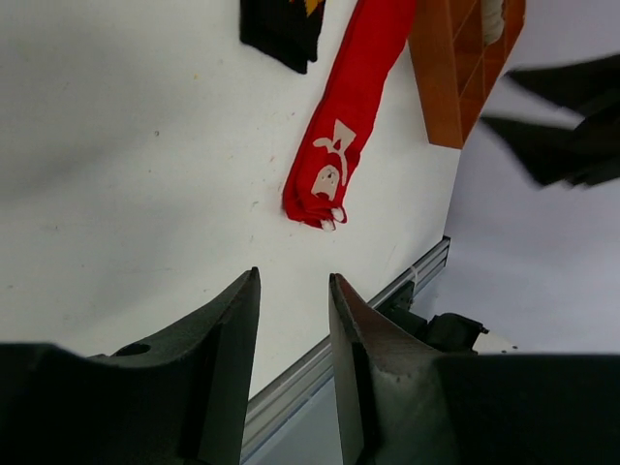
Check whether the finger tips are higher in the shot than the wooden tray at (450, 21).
no
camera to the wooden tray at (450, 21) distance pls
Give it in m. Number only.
0.377
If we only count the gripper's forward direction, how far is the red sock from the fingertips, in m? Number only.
0.217
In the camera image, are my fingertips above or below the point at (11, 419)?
above
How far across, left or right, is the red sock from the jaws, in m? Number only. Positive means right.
0.032
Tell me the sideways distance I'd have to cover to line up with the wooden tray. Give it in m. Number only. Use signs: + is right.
0.145
